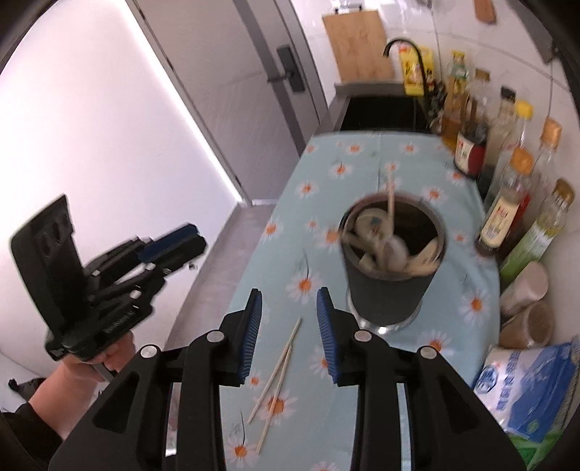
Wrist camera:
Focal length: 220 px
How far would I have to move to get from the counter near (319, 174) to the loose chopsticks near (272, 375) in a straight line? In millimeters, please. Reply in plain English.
The direct distance between the counter near (319, 174) and the loose chopsticks near (272, 375) works out to 452 millimeters.
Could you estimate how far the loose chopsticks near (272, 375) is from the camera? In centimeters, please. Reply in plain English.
The distance from the camera to the loose chopsticks near (272, 375) is 28.8 centimeters.
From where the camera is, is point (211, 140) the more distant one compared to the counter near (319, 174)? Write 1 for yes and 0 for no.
1
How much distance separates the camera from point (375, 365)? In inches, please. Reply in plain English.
In camera coordinates, point (375, 365) has a depth of 2.4 inches.
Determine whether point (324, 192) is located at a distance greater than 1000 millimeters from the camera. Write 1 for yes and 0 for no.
0
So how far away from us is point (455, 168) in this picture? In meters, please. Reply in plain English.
The estimated depth of point (455, 168) from the camera is 0.404 meters.
